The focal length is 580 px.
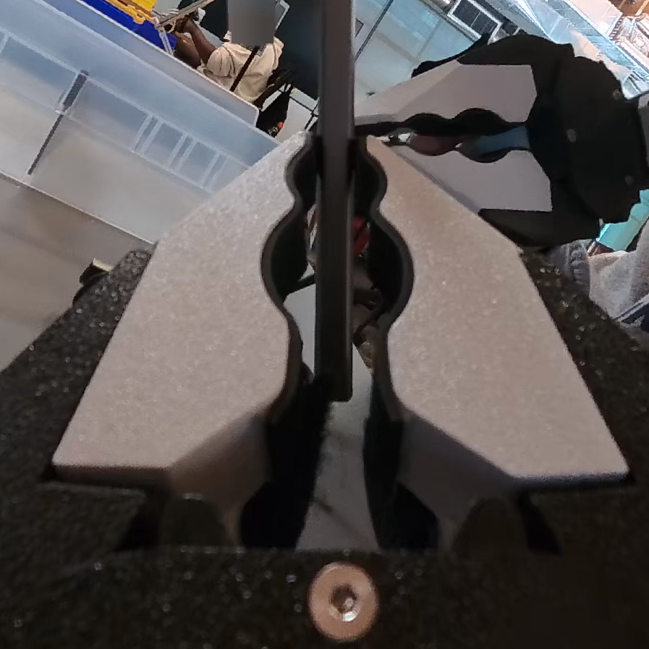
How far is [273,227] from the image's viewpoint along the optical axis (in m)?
0.098

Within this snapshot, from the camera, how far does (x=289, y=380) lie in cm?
7.7

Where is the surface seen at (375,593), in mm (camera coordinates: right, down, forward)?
(5, 22, 57)

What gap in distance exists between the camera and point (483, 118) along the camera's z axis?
221 mm

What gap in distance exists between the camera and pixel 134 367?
0.257ft

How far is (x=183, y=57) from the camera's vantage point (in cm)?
268.1

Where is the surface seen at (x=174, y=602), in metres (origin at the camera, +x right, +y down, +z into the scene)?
(-0.013, 0.022, 0.056)

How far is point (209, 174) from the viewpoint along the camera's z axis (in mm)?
359

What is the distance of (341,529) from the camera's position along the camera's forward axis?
251mm

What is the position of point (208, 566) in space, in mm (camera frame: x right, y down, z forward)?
(-10, 20, 58)

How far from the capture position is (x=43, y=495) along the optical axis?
6.7 cm

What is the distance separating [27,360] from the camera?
0.079 m
